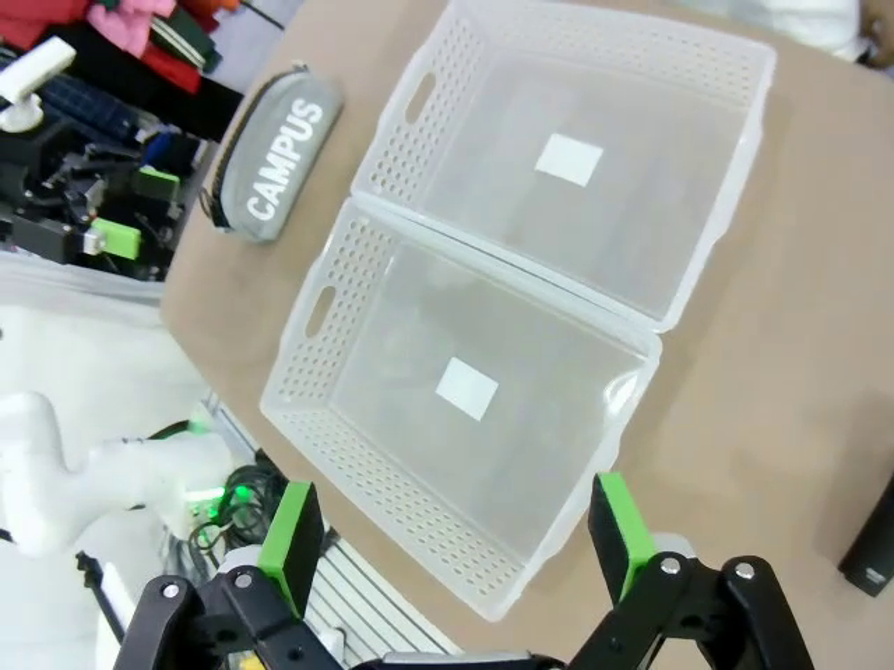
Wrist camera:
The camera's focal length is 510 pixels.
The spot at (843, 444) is 0.0 cm above the table.
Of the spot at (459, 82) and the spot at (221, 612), the spot at (459, 82) is lower.
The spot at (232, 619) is 30.8 cm above the table.
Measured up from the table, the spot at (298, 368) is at 5.3 cm.
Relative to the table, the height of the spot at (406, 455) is 0.0 cm.
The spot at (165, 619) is 32.1 cm above the table.
